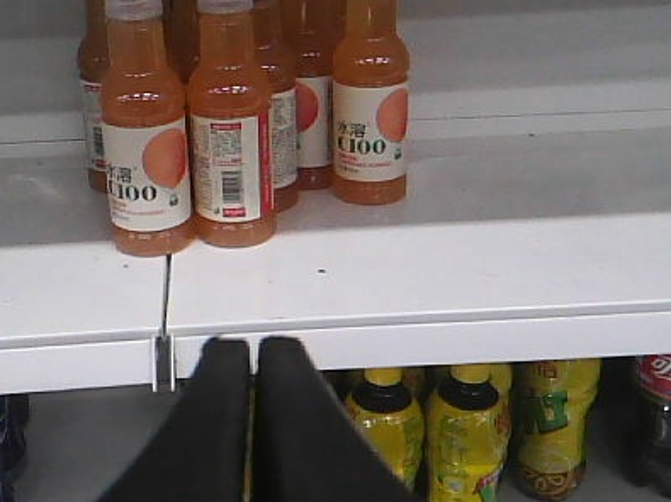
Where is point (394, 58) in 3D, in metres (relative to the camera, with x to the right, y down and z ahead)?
(0.048, -0.156, 0.678)

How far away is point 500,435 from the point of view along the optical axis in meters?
0.703

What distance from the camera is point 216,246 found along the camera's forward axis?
0.647 metres

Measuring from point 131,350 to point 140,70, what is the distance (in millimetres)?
197

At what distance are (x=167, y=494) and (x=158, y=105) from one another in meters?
0.534

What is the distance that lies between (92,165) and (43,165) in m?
0.096

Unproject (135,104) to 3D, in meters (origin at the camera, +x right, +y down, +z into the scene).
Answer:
(-0.142, -0.104, 0.581)

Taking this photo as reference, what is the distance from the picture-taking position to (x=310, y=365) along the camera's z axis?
0.349 feet

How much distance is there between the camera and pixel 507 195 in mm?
743

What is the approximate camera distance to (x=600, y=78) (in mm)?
878

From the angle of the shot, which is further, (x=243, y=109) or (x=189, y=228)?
(x=189, y=228)

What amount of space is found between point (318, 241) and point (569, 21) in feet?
1.246

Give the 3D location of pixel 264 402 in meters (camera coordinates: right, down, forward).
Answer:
(-0.008, 0.018, 0.099)

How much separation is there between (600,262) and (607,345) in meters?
0.075

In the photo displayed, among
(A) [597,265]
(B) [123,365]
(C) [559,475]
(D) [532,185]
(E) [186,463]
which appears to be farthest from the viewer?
(C) [559,475]

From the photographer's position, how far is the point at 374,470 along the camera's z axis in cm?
8.5

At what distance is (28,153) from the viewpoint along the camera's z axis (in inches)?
32.10

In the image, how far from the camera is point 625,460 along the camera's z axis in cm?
87.0

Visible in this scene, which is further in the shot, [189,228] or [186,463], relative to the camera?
[189,228]

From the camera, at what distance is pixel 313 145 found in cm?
73.2

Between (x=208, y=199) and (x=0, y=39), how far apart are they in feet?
1.019

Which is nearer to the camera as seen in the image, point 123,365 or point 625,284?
point 123,365

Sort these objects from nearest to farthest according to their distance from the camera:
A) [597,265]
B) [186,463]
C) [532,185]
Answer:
[186,463] < [597,265] < [532,185]
